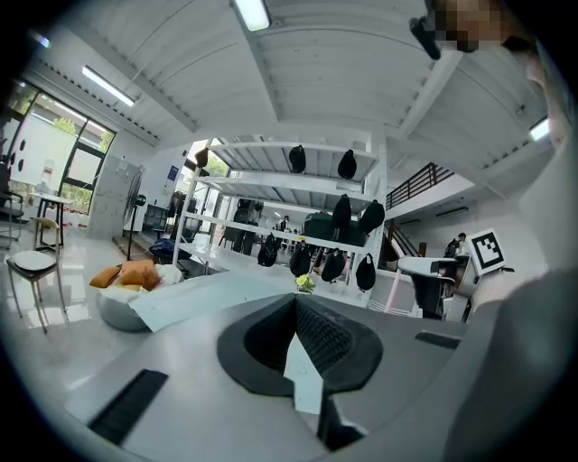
The camera sees pixel 378,301 at a depth of 91.4 cm.
Of the two, pixel 350,177 and pixel 386,264, the farther is pixel 386,264.
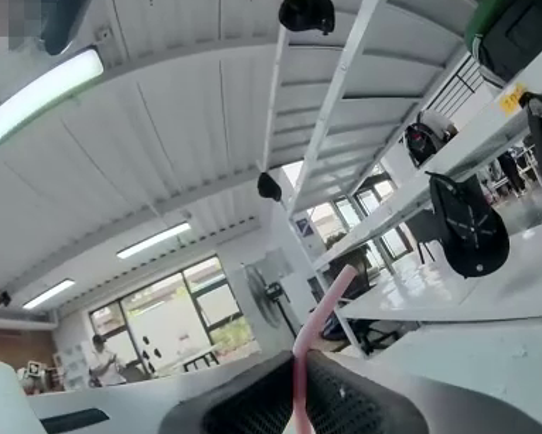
The camera sees pixel 282,231 at a depth of 487.9 cm.
Of the two, pixel 122,373 and pixel 145,277, the farther is pixel 145,277.
